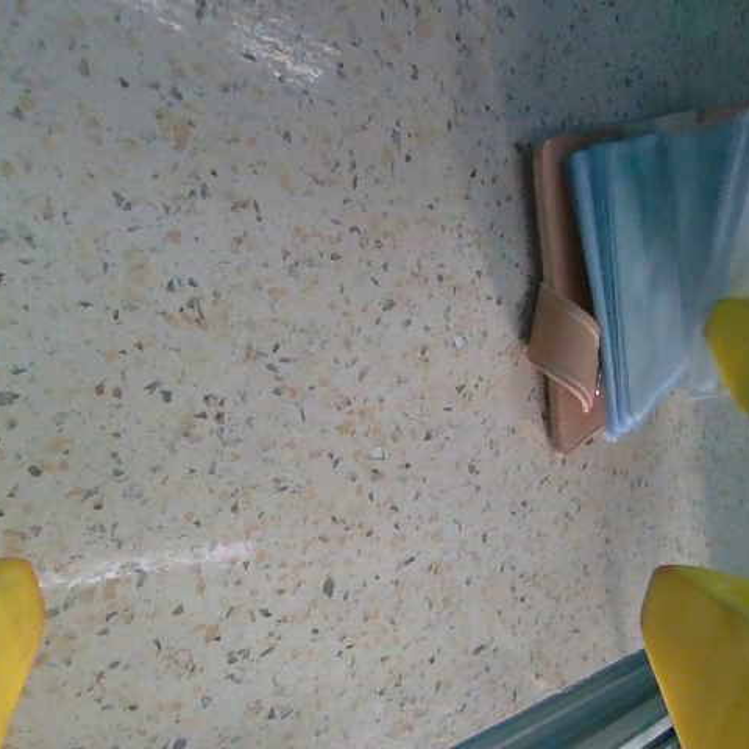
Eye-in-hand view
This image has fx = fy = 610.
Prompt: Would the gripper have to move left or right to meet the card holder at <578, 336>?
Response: Confirmed: right.

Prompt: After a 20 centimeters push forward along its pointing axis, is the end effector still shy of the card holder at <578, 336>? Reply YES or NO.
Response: NO.

